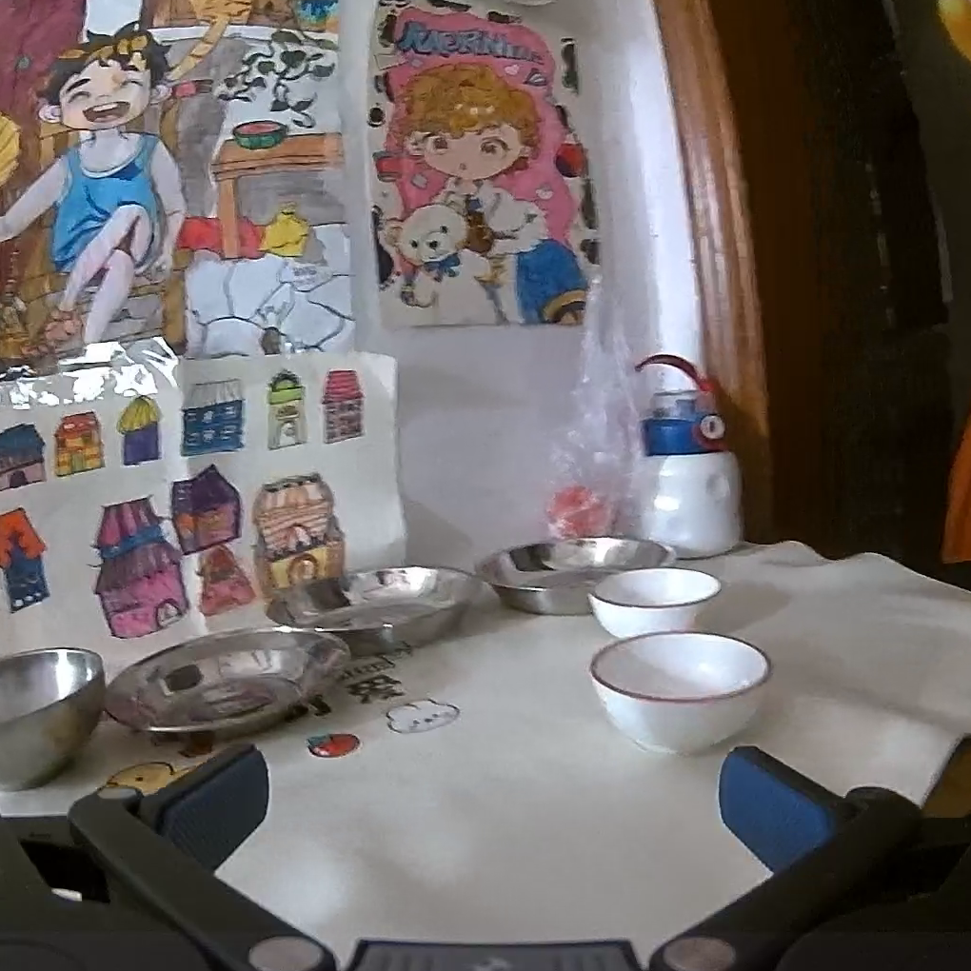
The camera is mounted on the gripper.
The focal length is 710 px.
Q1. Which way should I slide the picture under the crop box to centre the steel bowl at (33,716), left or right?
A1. right

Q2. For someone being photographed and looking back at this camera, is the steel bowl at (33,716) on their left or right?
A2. right

